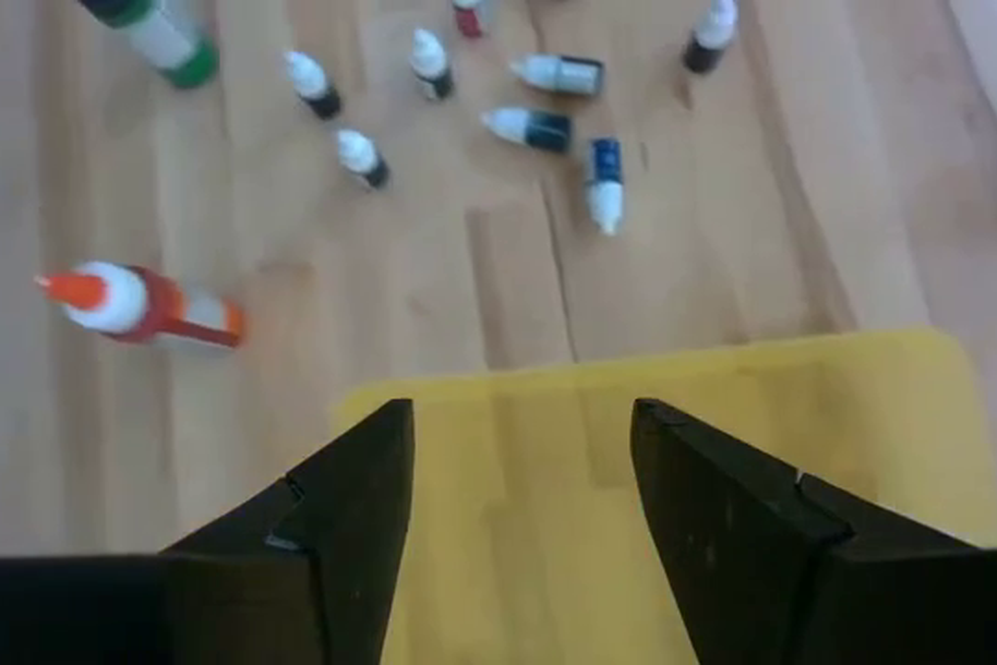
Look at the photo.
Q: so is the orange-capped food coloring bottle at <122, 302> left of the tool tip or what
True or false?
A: true
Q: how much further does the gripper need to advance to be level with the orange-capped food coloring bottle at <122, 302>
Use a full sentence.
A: Along the gripper's pointing direction, the orange-capped food coloring bottle at <122, 302> lies ahead of the fingertips by 5.3 in.
